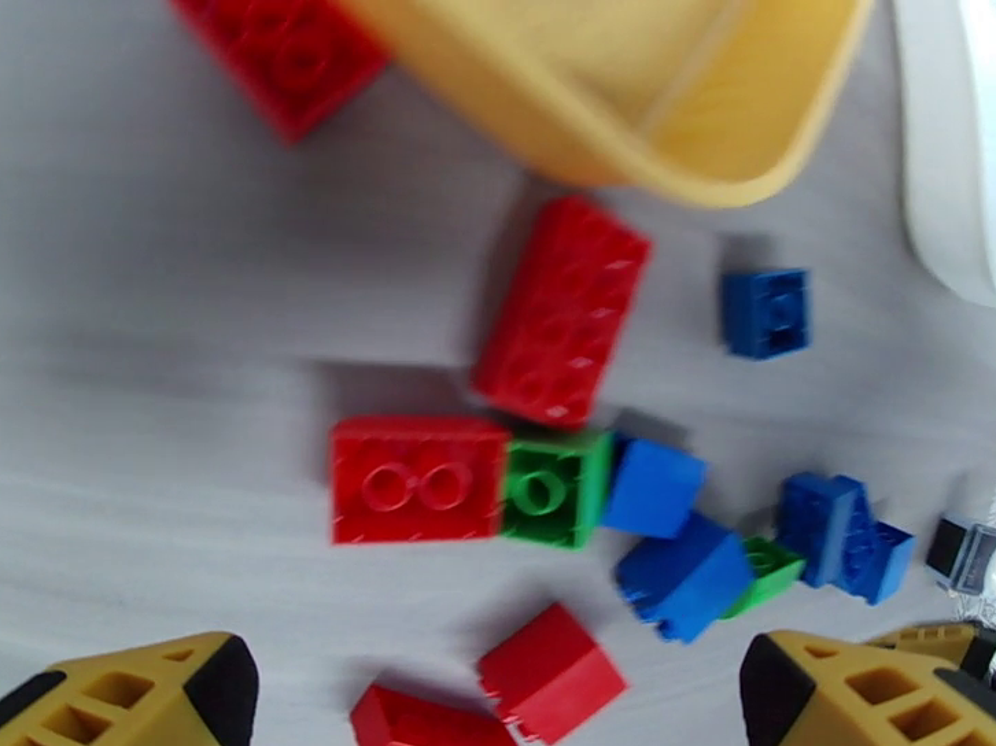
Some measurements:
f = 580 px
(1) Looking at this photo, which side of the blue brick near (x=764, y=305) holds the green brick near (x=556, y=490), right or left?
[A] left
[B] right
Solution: [A]
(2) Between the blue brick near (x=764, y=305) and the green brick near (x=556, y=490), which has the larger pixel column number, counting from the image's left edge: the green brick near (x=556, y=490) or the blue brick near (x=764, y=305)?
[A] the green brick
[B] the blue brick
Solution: [B]
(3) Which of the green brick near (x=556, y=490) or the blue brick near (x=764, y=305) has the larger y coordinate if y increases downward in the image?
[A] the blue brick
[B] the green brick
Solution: [B]
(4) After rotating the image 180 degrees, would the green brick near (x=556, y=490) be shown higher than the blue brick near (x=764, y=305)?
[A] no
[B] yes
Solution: [B]
